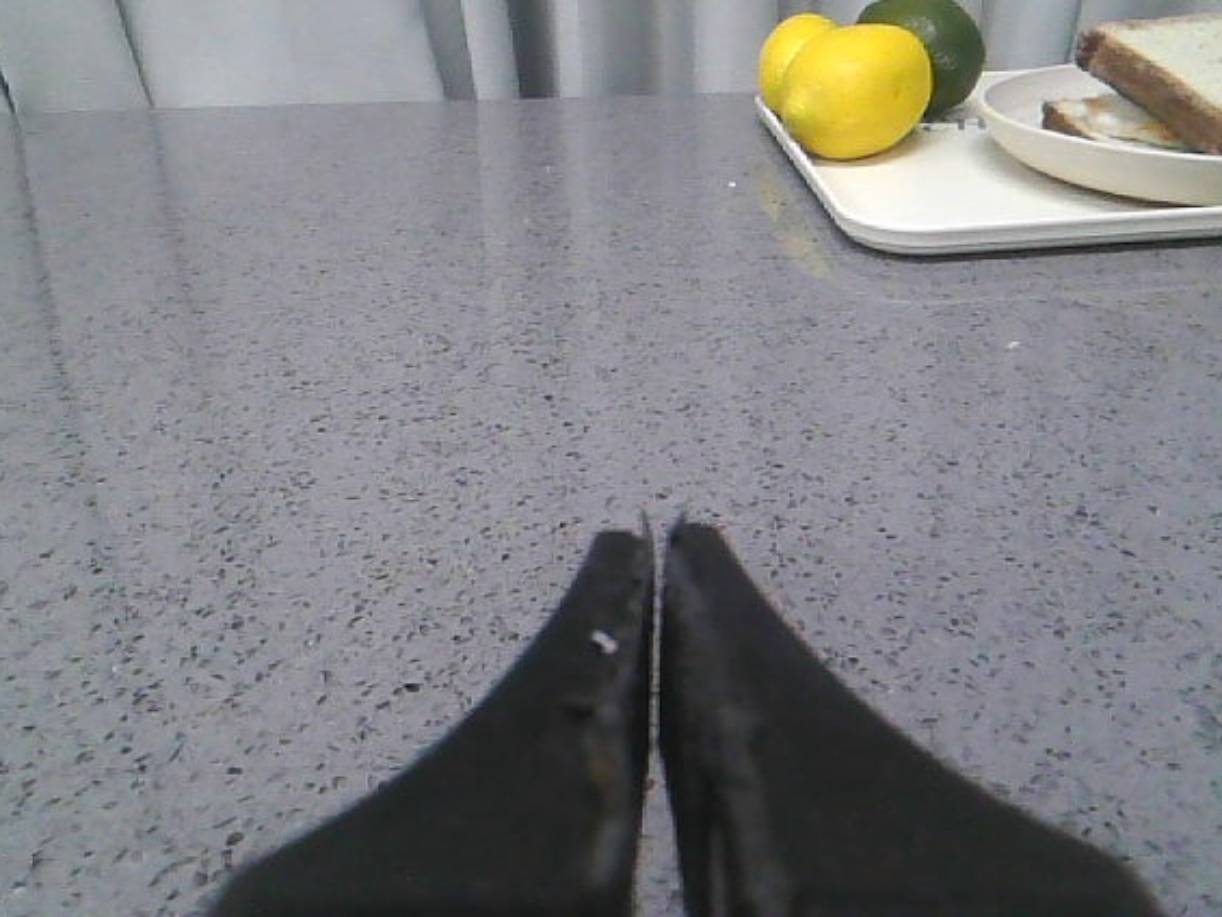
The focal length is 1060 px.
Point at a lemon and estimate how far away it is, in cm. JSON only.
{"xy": [857, 85], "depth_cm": 49.5}
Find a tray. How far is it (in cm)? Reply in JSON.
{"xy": [944, 193], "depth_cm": 47.6}
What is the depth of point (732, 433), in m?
0.294
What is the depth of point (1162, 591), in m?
0.228
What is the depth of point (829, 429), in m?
0.294
